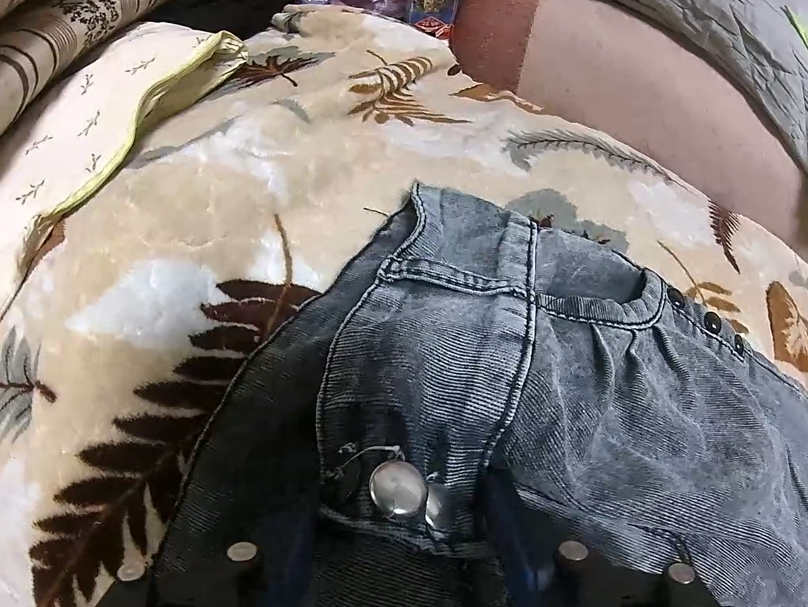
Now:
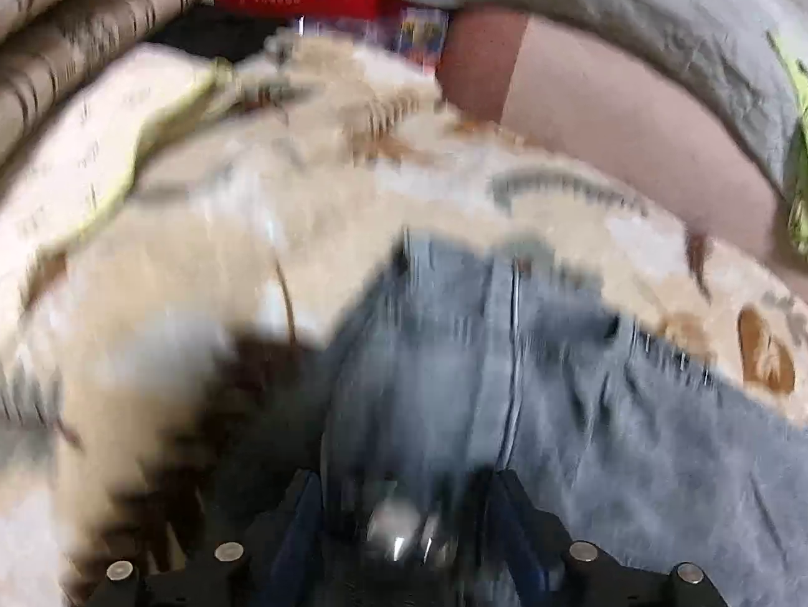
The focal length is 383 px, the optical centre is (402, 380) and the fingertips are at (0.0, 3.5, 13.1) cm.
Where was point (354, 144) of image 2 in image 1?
[363, 104]
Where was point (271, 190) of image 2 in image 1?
[274, 147]
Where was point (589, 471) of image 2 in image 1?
[610, 434]
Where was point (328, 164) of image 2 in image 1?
[335, 123]
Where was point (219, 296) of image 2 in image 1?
[213, 247]
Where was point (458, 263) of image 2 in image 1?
[471, 214]
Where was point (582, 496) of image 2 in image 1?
[598, 464]
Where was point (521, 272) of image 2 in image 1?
[539, 226]
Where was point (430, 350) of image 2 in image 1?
[438, 303]
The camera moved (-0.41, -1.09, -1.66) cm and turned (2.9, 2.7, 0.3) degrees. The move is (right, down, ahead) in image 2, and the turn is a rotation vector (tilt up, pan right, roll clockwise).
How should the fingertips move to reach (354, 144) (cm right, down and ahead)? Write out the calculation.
In image 1: (363, 104)
Lens distortion: too large to triangulate
Depth: about 26.5 cm
Right of the camera: about -3.9 cm
Down from the camera: about -19.0 cm
From the fingertips = (right, down, depth) - fingertips = (-3.9, -19.0, 26.5) - (0.0, 3.5, 13.1) = (-3.9, -22.5, 13.4) cm
Between the fingers? no
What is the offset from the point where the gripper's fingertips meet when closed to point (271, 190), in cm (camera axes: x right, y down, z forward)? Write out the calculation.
In image 1: (274, 147)
Lens distortion: too large to triangulate
Depth: about 19.0 cm
Right of the camera: about -7.5 cm
Down from the camera: about -10.8 cm
From the fingertips = (right, down, depth) - fingertips = (-7.5, -10.8, 19.0) - (0.0, 3.5, 13.1) = (-7.5, -14.3, 5.9) cm
Between the fingers? no
